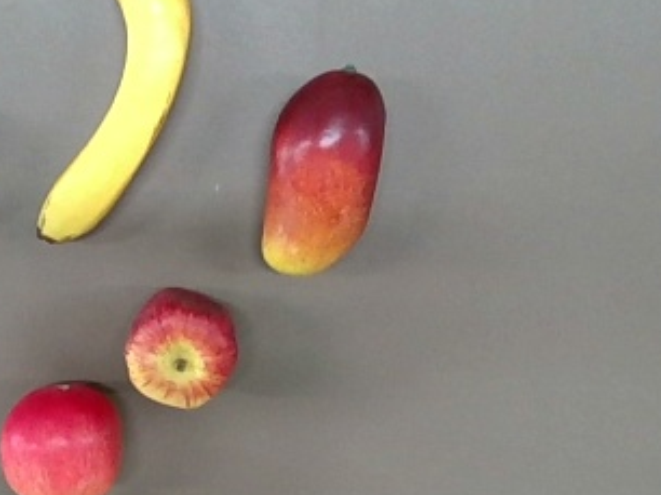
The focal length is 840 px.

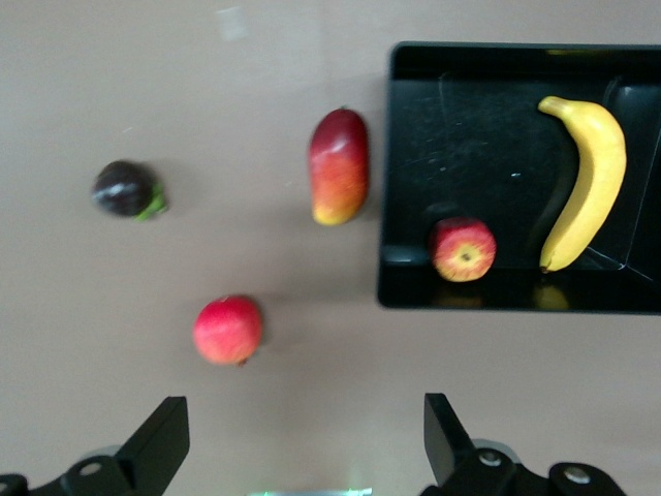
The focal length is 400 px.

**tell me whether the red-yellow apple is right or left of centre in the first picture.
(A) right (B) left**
(B)

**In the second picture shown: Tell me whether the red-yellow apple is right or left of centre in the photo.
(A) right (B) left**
(A)

